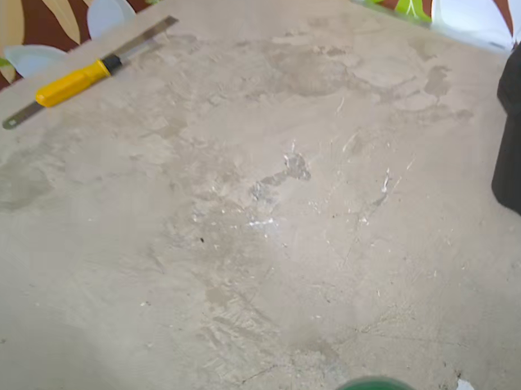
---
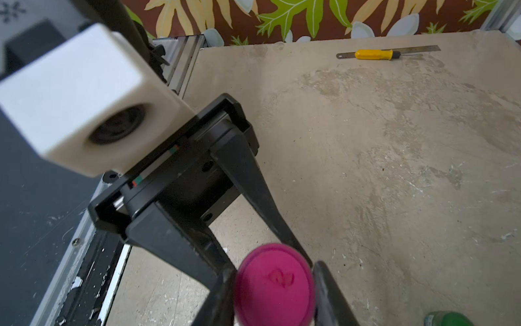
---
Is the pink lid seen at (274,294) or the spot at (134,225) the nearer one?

The pink lid seen at (274,294)

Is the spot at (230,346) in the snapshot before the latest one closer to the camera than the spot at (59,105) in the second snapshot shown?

No

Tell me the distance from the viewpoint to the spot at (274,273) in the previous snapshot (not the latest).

29.0 centimeters

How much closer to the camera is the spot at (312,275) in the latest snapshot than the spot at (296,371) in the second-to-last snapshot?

15.1 centimeters

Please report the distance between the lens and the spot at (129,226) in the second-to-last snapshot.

35.6 centimeters

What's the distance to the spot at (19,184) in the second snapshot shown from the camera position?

39.6 centimeters

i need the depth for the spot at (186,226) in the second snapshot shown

12.7 centimeters

